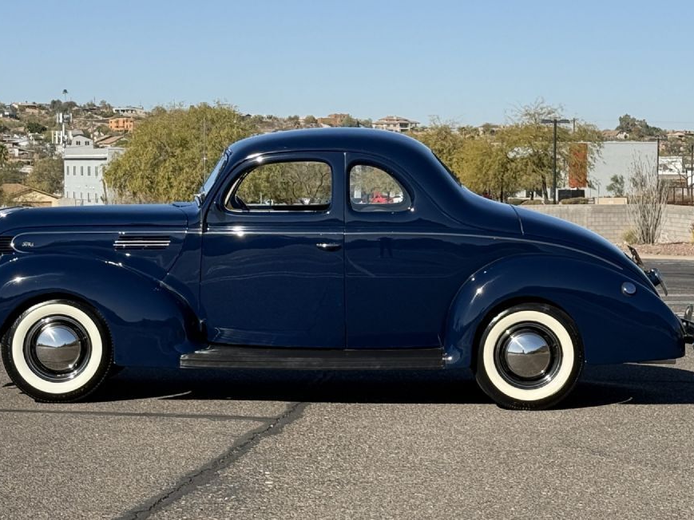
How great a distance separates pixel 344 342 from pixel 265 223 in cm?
100

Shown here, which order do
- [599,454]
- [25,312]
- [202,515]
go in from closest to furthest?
1. [202,515]
2. [599,454]
3. [25,312]

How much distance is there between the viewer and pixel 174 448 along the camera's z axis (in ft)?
22.3

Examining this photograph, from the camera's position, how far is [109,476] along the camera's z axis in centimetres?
615

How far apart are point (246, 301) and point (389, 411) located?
4.13 ft

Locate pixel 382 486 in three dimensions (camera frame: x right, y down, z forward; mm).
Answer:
(187, 1179, 6005)

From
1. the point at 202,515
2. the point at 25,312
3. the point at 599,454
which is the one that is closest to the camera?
the point at 202,515

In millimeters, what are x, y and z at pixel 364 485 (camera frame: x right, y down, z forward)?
(92, 1178, 6019)

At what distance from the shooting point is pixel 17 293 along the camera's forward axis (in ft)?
26.0

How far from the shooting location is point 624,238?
35.5 m

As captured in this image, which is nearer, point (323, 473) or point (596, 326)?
point (323, 473)

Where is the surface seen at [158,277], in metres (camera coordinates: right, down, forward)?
(-1.33, 0.12, 8.08)

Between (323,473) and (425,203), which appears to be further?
(425,203)

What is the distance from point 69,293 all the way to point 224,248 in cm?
111

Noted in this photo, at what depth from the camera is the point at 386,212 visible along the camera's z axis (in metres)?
8.07

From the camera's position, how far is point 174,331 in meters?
7.94

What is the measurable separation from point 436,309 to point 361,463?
6.01 ft

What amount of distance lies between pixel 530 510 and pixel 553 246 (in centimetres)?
279

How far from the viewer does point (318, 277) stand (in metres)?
8.00

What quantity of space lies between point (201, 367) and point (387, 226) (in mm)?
1620

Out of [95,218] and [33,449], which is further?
[95,218]

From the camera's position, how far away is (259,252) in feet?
26.3

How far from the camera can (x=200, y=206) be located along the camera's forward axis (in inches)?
326
